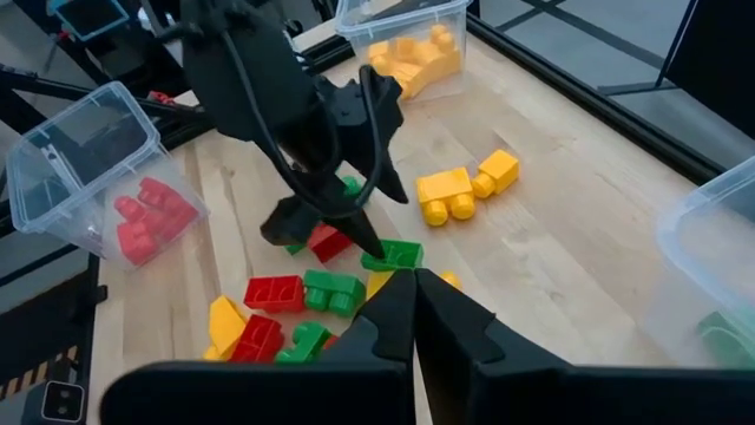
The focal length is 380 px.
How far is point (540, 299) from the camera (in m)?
0.38
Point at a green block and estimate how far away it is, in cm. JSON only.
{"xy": [405, 253], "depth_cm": 41.2}
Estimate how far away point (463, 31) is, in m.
0.50
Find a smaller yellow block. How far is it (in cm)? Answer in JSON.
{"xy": [499, 167], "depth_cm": 44.9}
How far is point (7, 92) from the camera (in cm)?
55.4
